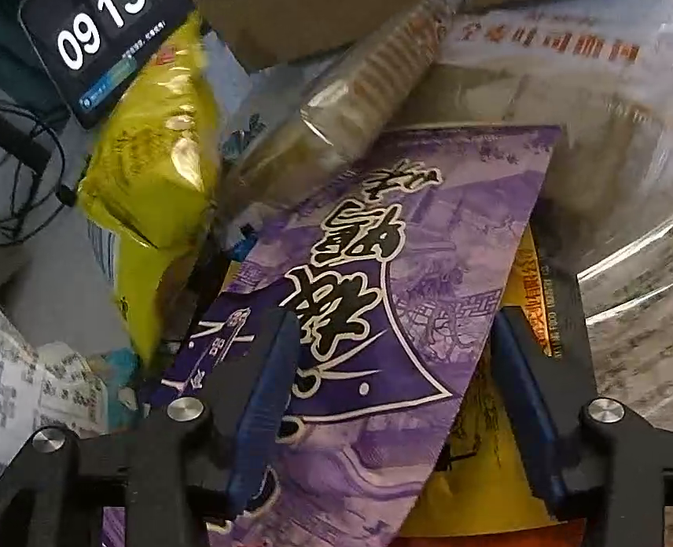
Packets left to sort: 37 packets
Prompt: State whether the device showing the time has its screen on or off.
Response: Switched on

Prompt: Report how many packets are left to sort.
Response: There are 37 packets left to sort.

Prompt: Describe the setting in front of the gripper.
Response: It is a cluttered pile of packaged goods, with a digital clock display and cables nearby.

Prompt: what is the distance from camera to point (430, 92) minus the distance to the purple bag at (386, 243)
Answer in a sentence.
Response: From the camera, point (430, 92) is more distant than the purple bag at (386, 243) by 0.06 meters.

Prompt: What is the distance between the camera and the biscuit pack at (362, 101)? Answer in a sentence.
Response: The estimated depth of the biscuit pack at (362, 101) from the camera is 0.16 meters.

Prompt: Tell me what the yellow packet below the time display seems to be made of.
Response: It seems to be made of shiny, flexible plastic film.

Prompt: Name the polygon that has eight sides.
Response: An octagon

